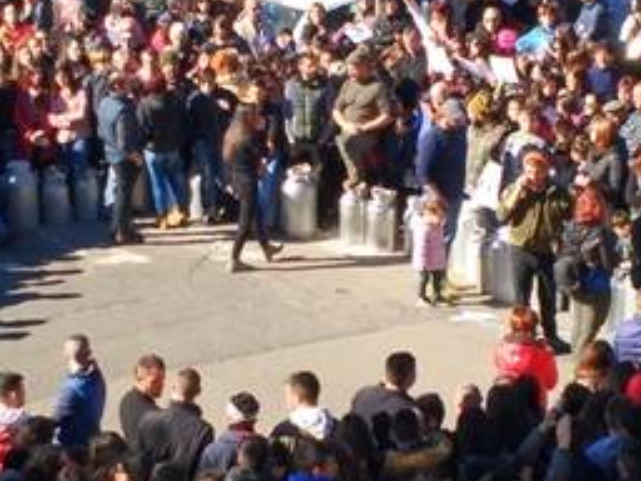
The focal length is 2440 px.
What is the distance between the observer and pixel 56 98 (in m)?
20.6

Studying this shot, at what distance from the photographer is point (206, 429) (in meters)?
12.9

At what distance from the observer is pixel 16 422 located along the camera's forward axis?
41.8 feet

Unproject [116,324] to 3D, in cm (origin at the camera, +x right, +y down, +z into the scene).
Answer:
(-155, 64, 1854)

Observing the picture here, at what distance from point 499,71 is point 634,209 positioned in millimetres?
4288

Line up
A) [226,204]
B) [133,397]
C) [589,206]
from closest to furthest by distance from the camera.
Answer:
[133,397] → [589,206] → [226,204]

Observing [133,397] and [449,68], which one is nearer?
[133,397]

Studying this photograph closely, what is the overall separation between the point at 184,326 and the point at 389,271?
202 cm

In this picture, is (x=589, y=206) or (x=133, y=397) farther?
(x=589, y=206)

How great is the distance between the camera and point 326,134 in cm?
2008

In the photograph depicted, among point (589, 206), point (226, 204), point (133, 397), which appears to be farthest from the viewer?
point (226, 204)

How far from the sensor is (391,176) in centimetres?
2000

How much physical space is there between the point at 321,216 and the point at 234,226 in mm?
777

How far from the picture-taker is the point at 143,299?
19083 millimetres

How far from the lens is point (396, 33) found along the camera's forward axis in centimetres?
2258

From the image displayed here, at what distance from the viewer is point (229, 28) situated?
74.1 feet

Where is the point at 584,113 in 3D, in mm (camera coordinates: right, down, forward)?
(2099, -1004, 19534)

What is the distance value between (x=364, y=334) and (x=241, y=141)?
1.86 meters

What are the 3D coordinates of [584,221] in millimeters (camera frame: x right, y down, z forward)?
(1844, -130, 17136)

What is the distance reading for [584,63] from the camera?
2079cm

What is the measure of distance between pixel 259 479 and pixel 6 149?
9.50 m

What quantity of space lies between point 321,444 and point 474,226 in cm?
730
